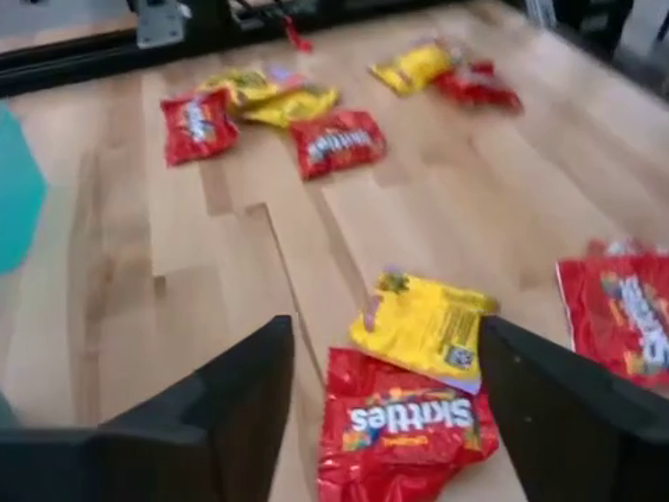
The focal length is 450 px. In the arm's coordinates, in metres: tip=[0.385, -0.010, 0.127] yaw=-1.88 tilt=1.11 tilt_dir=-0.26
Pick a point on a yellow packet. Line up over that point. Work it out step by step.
Yellow packet: pixel (428, 321)
Where the gripper would land: (398, 485)
Gap right in the image ~ 0.022 m
Gap up in the image ~ 0.078 m
Image right, in the arm's axes = (cos(yaw), sin(yaw)) = (cos(-1.88), sin(-1.88)) = (-0.304, -0.953)
Image up, in the arm's axes = (-sin(yaw), cos(yaw)) = (0.953, -0.304)
Move = gap right * image right + gap up * image up = 0.022 * (-0.304, -0.953) + 0.078 * (0.953, -0.304) = (0.068, -0.045) m
New position = tip + move = (0.385, -0.010) + (0.068, -0.045) = (0.453, -0.055) m
Length of the move = sqrt(0.068**2 + (-0.045)**2) = 0.082 m
Lined up before the move (within 0.02 m)? 0.082 >= 0.02, so no
